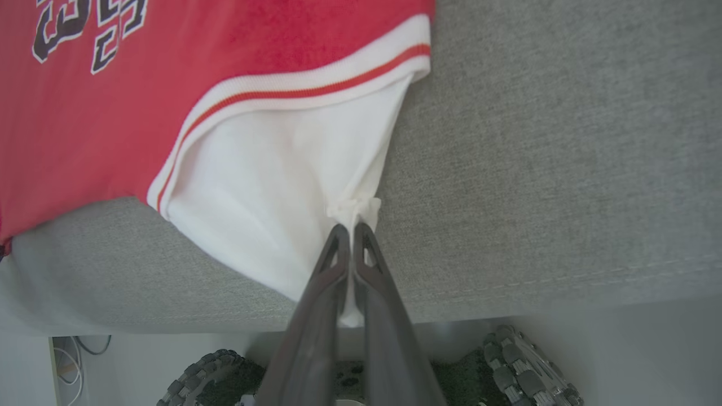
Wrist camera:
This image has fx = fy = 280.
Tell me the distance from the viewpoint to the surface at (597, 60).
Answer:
About 8.7 centimetres.
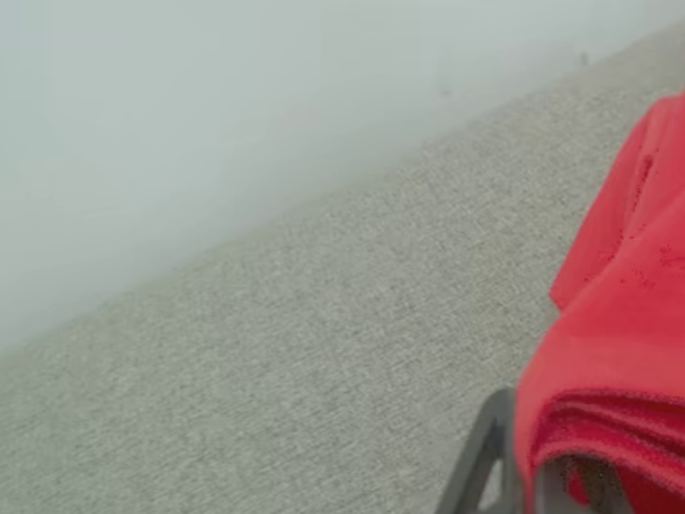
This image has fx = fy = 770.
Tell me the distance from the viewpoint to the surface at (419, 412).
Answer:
About 19.9 centimetres.
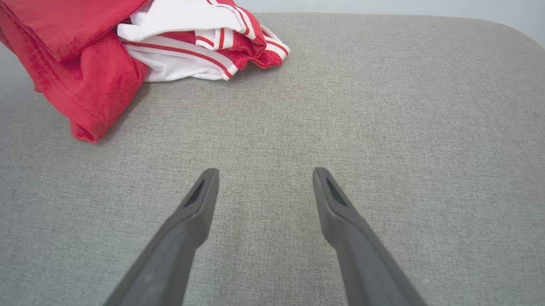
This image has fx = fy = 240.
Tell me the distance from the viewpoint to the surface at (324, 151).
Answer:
About 18.6 centimetres.
